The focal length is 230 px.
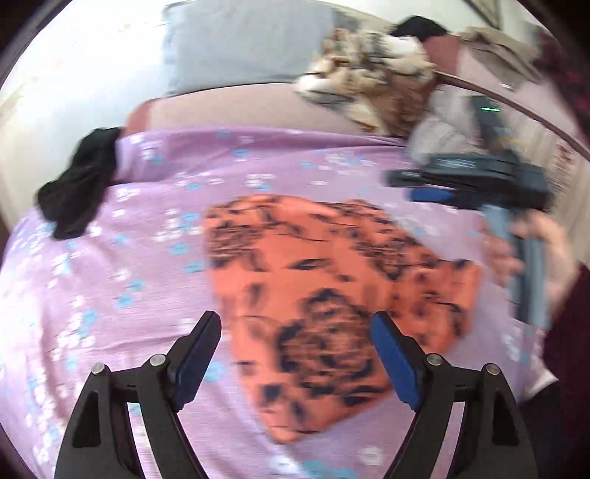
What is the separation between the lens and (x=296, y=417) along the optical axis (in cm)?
12.2

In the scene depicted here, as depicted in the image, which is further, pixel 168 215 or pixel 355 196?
pixel 355 196

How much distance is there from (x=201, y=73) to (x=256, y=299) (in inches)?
25.88

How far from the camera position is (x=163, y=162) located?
17.83 inches

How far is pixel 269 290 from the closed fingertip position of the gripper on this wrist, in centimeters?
6.9

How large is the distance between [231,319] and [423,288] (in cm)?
19.2

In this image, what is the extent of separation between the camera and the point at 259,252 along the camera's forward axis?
225mm

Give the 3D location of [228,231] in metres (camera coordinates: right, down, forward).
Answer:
(-0.076, -0.026, 0.256)

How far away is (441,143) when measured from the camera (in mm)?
519

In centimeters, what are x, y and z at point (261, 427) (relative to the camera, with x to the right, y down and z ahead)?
(-2.8, 15.1, 15.2)

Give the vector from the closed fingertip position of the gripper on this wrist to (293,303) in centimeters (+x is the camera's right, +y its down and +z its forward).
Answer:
(0.0, 0.8, 5.9)

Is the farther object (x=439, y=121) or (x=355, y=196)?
(x=439, y=121)

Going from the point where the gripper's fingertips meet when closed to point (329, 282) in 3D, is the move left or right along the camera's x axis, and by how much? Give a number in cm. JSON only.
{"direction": "right", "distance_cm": 3.4}

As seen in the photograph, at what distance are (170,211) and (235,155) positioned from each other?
232 mm

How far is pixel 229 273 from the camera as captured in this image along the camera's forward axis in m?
0.217

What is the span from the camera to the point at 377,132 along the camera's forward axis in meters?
0.595

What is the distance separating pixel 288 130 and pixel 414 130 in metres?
0.443

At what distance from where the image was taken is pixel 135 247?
1.004ft

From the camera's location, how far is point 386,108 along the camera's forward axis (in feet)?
1.817

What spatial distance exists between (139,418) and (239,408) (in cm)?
10.8

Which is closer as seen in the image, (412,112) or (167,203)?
(167,203)

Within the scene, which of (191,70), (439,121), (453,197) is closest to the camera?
(453,197)

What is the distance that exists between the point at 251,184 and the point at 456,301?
40.6 centimetres

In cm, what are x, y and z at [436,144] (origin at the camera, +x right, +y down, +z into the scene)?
(43.8, -33.2, 53.5)

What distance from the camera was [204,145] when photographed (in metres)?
0.469

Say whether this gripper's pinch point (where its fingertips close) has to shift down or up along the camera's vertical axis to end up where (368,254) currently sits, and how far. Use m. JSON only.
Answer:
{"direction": "up", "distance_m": 0.034}

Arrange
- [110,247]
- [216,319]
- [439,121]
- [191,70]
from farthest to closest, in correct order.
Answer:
1. [439,121]
2. [191,70]
3. [110,247]
4. [216,319]
